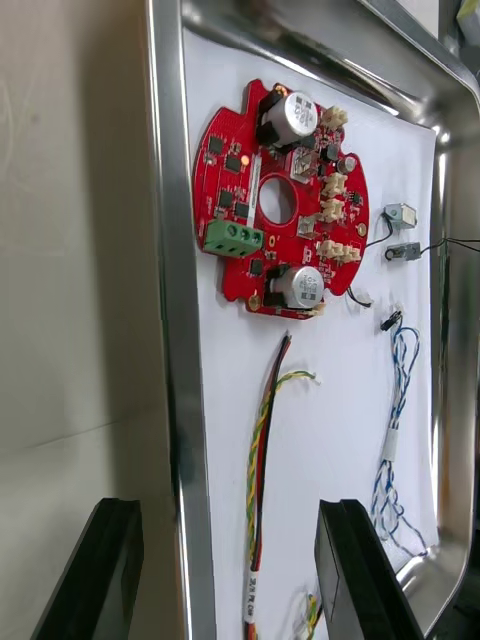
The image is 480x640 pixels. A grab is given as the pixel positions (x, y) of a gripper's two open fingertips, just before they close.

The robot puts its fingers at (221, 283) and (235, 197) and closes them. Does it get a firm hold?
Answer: Yes

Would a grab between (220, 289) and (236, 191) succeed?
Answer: Yes

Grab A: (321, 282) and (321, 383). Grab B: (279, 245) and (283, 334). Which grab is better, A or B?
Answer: B

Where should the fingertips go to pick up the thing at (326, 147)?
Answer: [[274, 44], [293, 194]]

